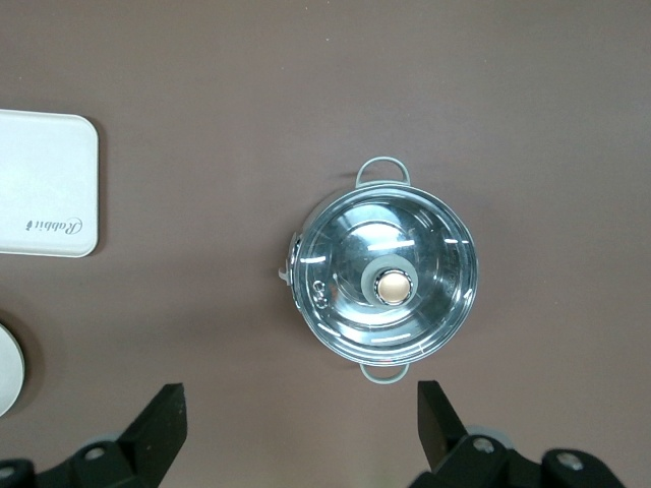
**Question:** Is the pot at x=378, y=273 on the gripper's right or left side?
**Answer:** The pot at x=378, y=273? right.

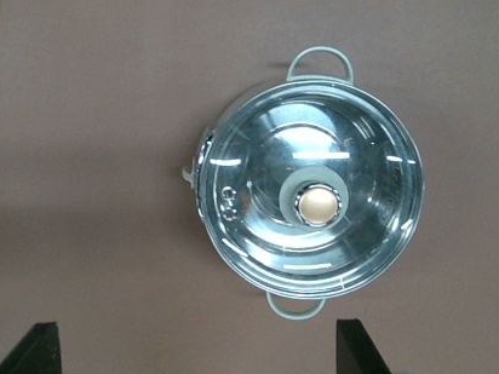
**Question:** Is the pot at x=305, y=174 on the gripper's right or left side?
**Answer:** The pot at x=305, y=174? right.

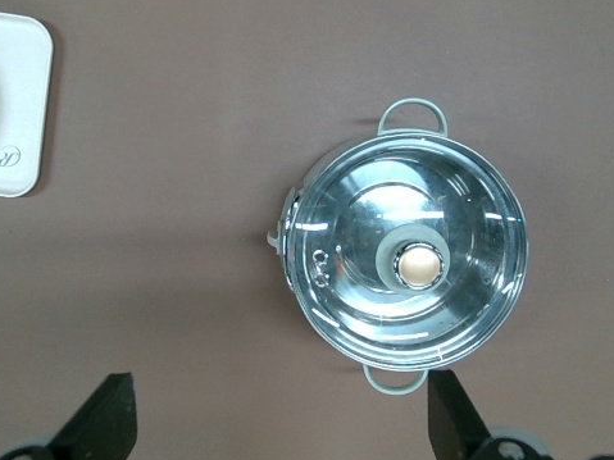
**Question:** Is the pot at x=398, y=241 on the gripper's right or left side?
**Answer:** The pot at x=398, y=241? right.

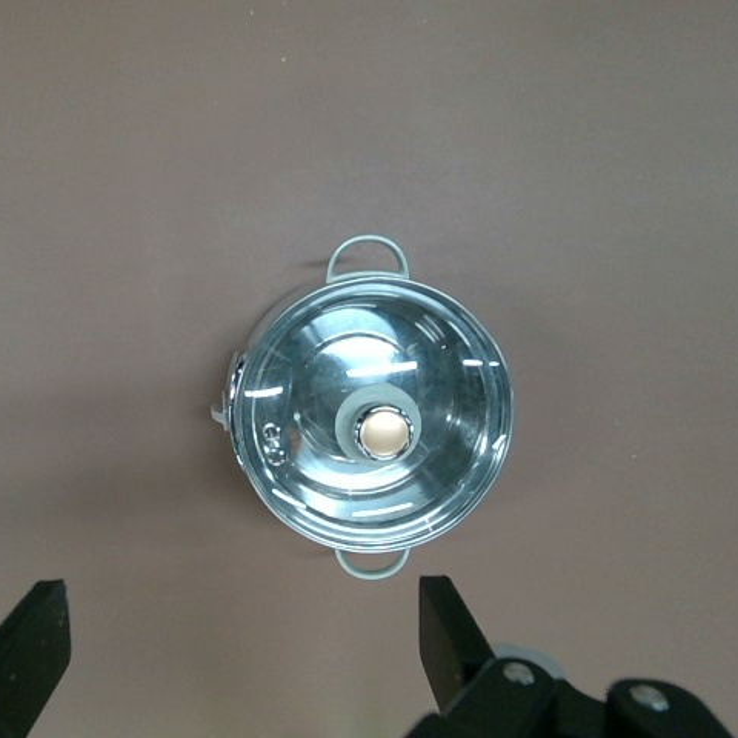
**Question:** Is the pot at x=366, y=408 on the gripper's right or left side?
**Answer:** The pot at x=366, y=408? right.

